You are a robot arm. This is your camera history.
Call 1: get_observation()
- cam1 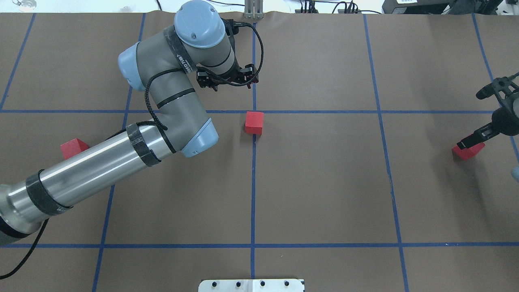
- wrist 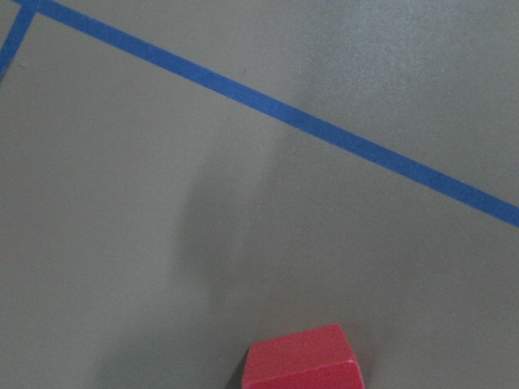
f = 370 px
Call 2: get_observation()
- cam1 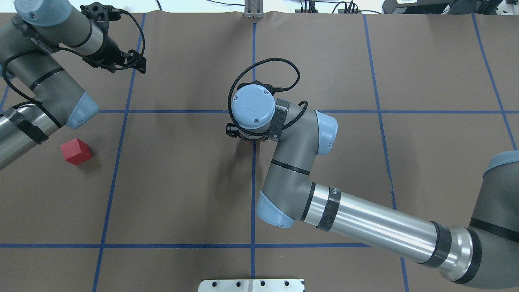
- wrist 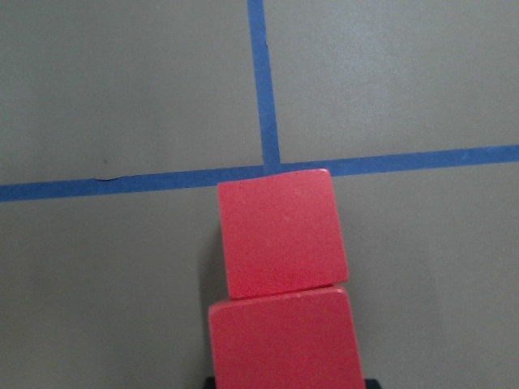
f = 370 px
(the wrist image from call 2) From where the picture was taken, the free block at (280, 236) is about 15.9 cm away.
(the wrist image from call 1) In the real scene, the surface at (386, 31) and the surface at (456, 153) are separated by 7.7 cm, point to point.
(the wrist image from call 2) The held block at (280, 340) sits 13.7 cm from the camera.
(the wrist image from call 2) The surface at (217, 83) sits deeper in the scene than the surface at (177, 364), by 3.1 cm.
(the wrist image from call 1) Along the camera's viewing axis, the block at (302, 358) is 17.3 cm out.
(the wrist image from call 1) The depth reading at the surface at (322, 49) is 20.9 cm.
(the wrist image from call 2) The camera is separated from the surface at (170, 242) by 21.0 cm.
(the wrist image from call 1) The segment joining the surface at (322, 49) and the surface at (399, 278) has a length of 13.4 cm.
